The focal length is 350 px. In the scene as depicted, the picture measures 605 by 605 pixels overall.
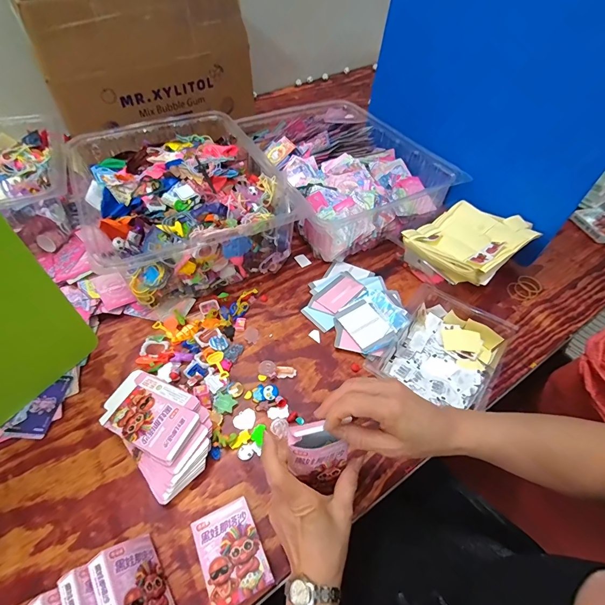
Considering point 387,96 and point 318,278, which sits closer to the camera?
point 318,278

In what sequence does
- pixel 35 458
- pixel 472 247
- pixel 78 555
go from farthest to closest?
pixel 472 247
pixel 35 458
pixel 78 555

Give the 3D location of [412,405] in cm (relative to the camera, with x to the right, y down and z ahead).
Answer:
(10.6, 9.9, 33.4)

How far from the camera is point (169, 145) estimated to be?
74.2cm

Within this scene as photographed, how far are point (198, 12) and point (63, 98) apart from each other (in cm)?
36.2

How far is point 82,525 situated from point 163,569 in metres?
0.113

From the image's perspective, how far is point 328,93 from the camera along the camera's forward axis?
130.7 cm

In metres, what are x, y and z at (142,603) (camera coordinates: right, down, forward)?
(-0.156, 0.293, 0.339)

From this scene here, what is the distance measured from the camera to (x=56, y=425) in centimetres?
48.8

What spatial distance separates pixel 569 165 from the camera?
514 mm

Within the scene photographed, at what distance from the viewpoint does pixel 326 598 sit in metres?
0.311

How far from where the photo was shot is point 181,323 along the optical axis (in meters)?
0.594

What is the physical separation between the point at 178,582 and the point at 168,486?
98 millimetres

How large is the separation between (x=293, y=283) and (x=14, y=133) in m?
0.813

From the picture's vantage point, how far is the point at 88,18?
27.65 inches

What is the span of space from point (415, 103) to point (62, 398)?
0.845 m

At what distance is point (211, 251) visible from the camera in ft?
1.881

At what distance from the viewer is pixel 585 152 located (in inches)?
18.83

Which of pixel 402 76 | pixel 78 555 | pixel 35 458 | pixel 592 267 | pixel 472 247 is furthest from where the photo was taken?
pixel 402 76

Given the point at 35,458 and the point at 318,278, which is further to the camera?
the point at 318,278

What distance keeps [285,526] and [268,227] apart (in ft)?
1.366

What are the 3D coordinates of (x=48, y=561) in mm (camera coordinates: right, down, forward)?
(-288, 293, 393)

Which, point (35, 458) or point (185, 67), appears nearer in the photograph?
point (35, 458)
